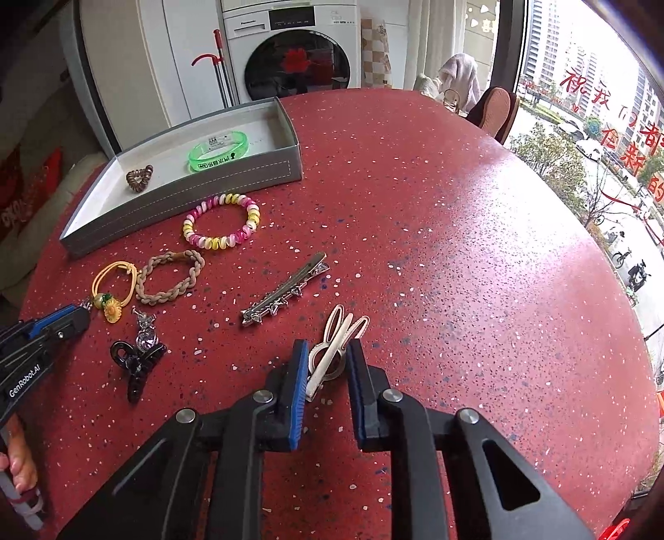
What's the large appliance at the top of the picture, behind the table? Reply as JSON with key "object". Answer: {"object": "washing machine"}
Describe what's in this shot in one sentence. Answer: A gripper reaches over a red speckled table holding hair clips, bracelets and a shallow grey box, with a washing machine and a window behind.
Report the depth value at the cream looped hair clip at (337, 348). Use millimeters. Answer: 131 mm, roughly.
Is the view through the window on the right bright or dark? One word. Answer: Bright
